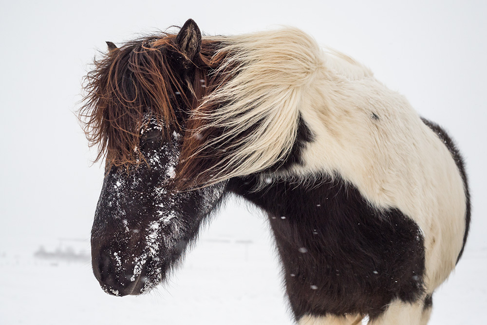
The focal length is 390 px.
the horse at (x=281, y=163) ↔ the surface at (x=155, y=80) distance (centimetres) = 35
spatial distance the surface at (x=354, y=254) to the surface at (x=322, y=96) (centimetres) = 41
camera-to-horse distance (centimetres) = 96
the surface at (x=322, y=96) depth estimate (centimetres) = 98
